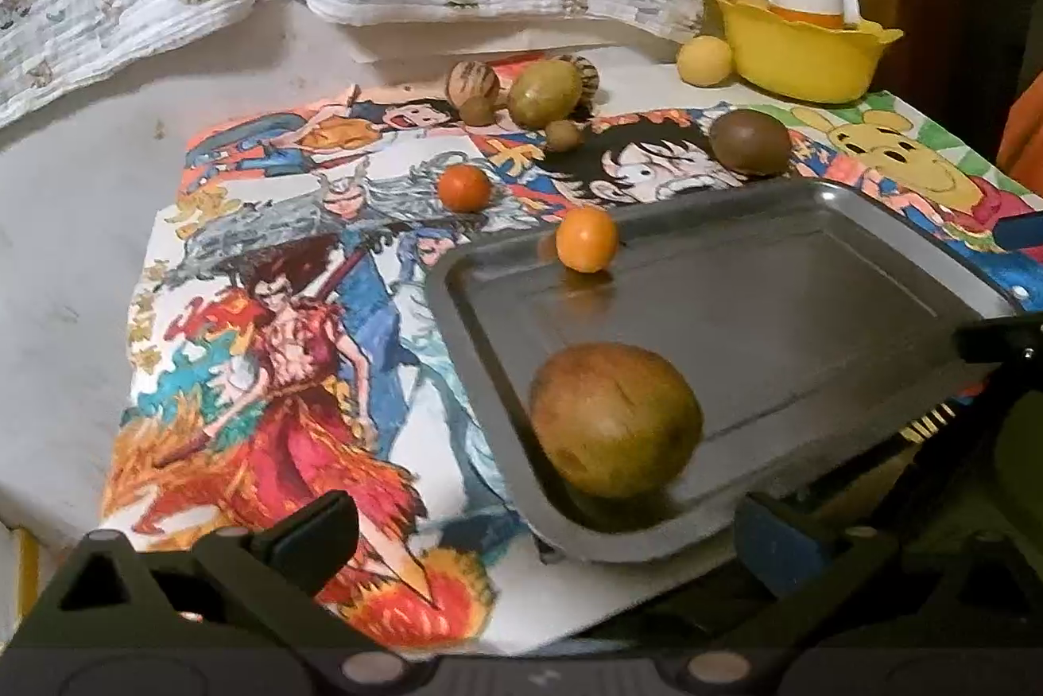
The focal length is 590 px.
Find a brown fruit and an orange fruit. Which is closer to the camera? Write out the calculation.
Brown fruit: at (618, 421), depth ≈ 18.0 cm
Orange fruit: at (587, 238), depth ≈ 30.4 cm
Depths: 18.0 < 30.4
Closer: brown fruit
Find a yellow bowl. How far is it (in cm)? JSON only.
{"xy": [785, 58], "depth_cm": 51.4}
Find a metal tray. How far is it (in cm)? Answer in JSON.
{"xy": [808, 313], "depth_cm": 29.6}
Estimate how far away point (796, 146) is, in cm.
44.3
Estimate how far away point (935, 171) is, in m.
0.461
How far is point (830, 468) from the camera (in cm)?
20.3
